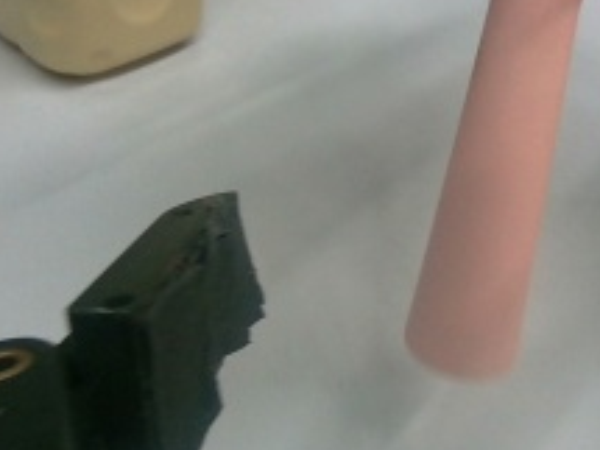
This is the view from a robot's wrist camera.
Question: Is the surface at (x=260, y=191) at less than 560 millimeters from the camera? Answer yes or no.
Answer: yes

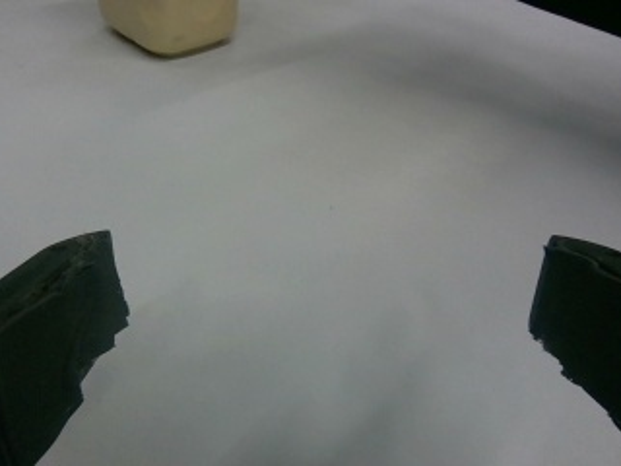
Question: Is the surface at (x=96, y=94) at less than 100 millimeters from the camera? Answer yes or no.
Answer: no

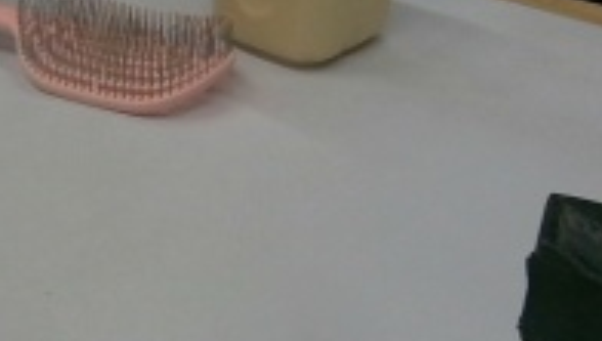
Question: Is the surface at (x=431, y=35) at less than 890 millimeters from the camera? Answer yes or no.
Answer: yes

